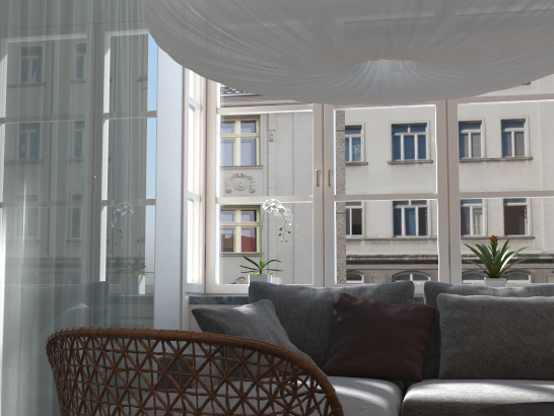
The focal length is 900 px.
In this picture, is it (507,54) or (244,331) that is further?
(244,331)

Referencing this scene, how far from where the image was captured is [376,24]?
90.5 inches

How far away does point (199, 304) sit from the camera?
15.8ft

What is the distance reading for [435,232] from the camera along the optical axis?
59973 mm

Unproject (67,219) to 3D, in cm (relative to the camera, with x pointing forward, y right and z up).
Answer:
(321, -76, -4)

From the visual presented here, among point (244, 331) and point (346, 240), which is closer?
point (244, 331)

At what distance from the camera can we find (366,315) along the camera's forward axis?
4.21 meters

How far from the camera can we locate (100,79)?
358 centimetres

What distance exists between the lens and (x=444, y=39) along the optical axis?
7.82 ft

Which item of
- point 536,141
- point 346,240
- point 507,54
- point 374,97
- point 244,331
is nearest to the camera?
point 507,54

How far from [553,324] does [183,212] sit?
1.91m

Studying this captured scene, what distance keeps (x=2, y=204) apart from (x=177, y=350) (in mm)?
1607

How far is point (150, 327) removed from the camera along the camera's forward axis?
4160mm

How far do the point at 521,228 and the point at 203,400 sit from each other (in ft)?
186

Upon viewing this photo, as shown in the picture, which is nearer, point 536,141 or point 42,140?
point 42,140

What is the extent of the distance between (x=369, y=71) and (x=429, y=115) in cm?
5912

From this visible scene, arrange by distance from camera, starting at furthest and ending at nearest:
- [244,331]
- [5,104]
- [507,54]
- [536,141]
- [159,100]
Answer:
[536,141], [159,100], [244,331], [5,104], [507,54]

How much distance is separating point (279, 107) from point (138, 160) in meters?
1.40

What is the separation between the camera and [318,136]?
16.9 ft

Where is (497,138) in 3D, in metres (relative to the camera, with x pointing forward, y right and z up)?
(58.76, 14.24, 4.49)

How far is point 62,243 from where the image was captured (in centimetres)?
317

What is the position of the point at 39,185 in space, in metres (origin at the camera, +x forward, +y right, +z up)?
(2.98, -0.80, 0.08)

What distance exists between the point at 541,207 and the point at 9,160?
57062 mm
